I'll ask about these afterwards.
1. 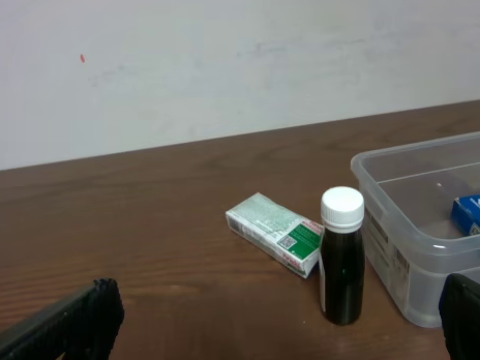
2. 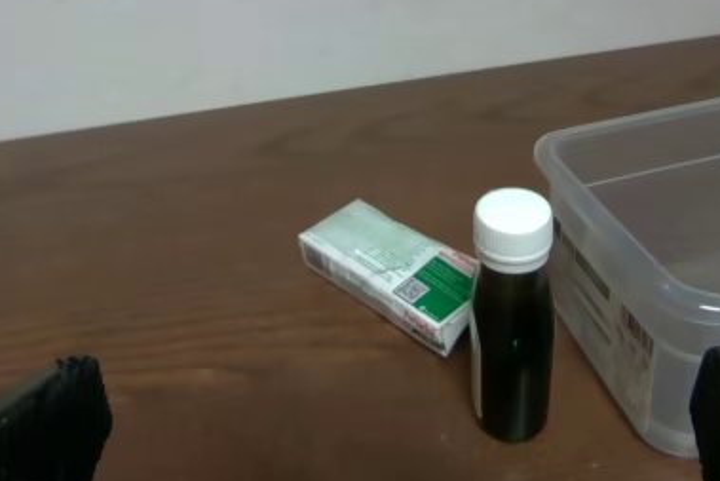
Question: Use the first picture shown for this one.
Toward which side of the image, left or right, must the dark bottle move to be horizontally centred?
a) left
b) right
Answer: a

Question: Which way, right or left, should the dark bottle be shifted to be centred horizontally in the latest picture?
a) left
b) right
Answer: a

